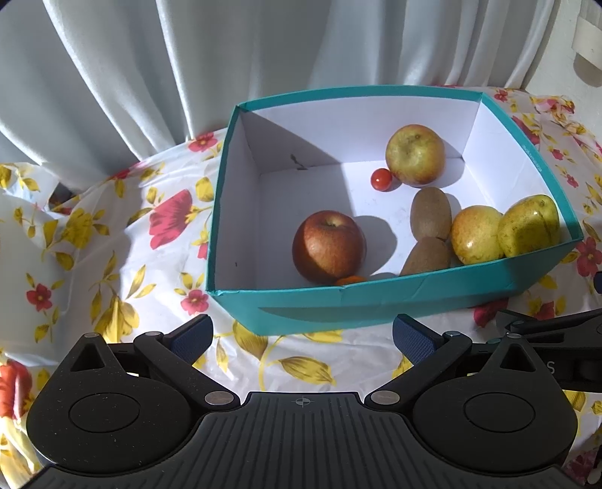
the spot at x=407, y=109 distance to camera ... 268 mm
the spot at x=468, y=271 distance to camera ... 146 mm
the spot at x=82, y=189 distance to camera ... 364 mm
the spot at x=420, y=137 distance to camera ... 262 mm
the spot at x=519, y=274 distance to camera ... 169 mm
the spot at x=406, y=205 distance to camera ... 299 mm
